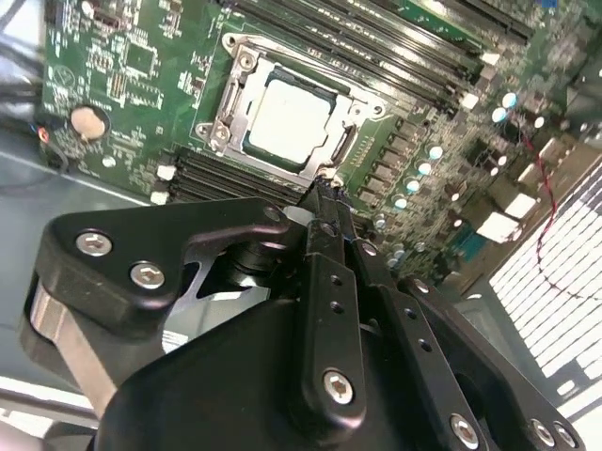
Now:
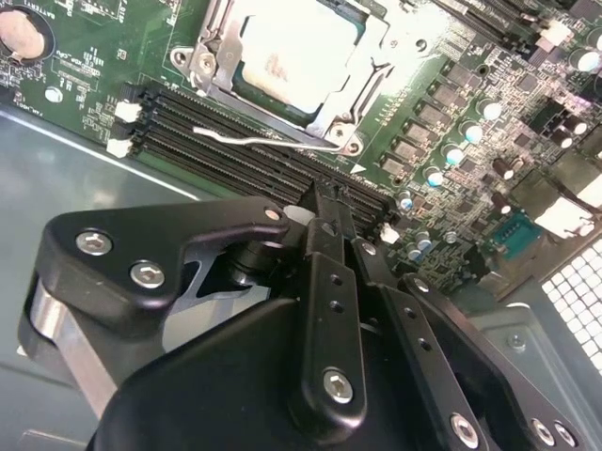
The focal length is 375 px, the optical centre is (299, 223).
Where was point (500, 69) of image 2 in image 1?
[439, 122]
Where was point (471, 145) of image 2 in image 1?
[425, 176]
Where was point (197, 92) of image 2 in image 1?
[216, 153]
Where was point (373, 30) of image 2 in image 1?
[342, 103]
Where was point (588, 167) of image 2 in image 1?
[513, 188]
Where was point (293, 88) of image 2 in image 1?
[287, 147]
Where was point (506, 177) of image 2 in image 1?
[453, 198]
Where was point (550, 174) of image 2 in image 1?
[489, 193]
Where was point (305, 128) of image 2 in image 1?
[298, 173]
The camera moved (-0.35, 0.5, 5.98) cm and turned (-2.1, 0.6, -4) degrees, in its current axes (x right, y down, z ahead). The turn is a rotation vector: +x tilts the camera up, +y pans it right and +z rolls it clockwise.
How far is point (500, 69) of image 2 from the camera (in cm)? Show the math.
In image 1: (439, 122)
Lens distortion: small
Corrected for the turn = (439, 122) rotated by (2.1, -0.6, 4) degrees = (443, 118)
Shift in x = 443 - 500 = -57 px
Pixels from centre = 443 - 299 = 144 px
Depth = (focal length * move right - pixels from centre * move ahead) / shift = (375 * (-0.35) - 144 * 5.98) / (-57) = (-131.25 - 861.12) / (-57) = -992.37 / (-57) = 17.4 cm
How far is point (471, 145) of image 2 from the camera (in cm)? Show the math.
In image 1: (425, 176)
Lens distortion: small
Corrected for the turn = (425, 176) rotated by (2.1, -0.6, 4) degrees = (425, 171)
Shift in x = 425 - 471 = -46 px
Pixels from centre = 425 - 299 = 126 px
Depth = (focal length * move right - pixels from centre * move ahead) / shift = (375 * (-0.35) - 126 * 5.98) / (-46) = (-131.25 - 753.48) / (-46) = -884.73 / (-46) = 19.2 cm
